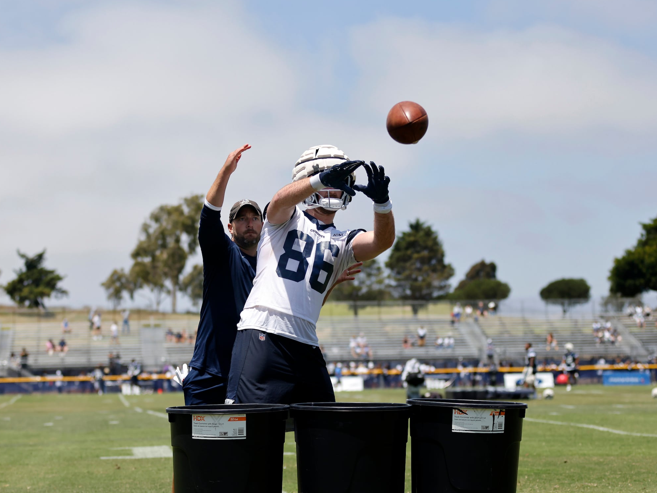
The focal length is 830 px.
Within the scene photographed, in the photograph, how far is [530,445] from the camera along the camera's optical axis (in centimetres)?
1149

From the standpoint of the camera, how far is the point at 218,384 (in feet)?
17.3

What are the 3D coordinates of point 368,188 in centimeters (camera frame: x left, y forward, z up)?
(-20, 426, 30)

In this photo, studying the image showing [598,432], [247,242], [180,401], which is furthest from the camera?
[180,401]

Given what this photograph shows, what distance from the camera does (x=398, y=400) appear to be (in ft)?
87.9

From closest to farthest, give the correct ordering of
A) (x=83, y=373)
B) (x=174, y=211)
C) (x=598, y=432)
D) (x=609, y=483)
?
(x=609, y=483) < (x=598, y=432) < (x=83, y=373) < (x=174, y=211)

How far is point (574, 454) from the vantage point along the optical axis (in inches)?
401

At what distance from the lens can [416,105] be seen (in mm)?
4823

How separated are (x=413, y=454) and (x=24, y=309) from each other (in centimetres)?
5362

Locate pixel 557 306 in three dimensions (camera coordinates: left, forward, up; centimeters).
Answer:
(-1463, 5392, -388)

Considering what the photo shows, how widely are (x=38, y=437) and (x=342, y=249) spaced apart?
1115 cm

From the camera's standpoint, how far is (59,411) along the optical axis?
2325 cm

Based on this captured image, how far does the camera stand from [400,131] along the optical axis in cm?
480

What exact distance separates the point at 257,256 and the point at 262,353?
56 cm

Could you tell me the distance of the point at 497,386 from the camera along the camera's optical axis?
37.3 meters

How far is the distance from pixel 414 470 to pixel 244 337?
1.16 metres

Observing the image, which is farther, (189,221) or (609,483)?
(189,221)

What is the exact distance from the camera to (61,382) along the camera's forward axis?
132 feet

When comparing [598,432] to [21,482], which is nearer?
[21,482]

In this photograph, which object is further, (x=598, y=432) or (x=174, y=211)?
(x=174, y=211)

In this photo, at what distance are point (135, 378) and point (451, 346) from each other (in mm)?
20080

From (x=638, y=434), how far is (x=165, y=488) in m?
8.26

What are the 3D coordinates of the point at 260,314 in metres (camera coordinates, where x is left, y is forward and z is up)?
(0.37, 4.53, -0.37)
